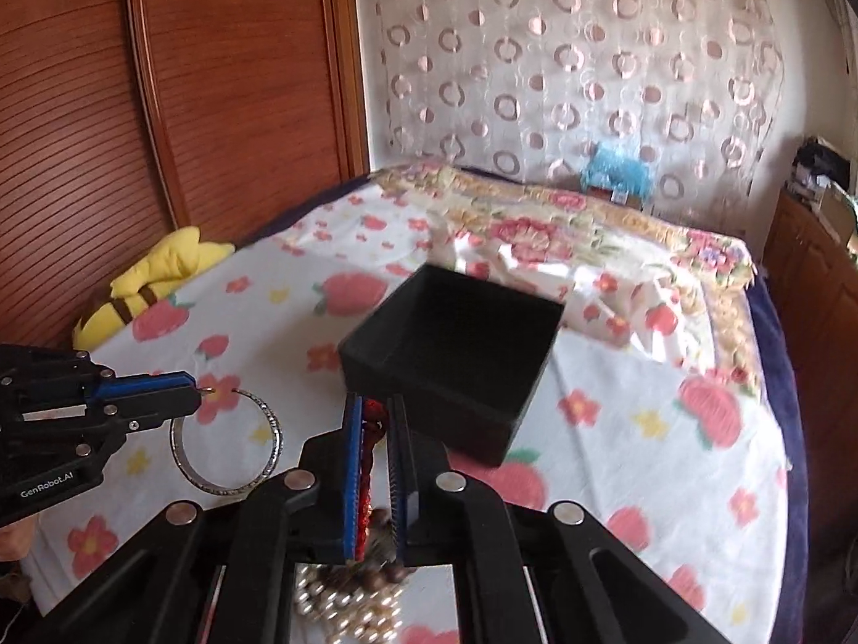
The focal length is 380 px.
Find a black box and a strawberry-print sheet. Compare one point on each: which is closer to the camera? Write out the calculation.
Black box: pixel (463, 346), depth ~ 31.8 cm
Strawberry-print sheet: pixel (665, 452), depth ~ 21.0 cm
Depths: 21.0 < 31.8
Answer: strawberry-print sheet
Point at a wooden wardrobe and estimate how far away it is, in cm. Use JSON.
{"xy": [103, 73], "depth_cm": 55.9}
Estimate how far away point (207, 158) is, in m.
0.871
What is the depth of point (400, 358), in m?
0.310
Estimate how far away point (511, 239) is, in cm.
102.3
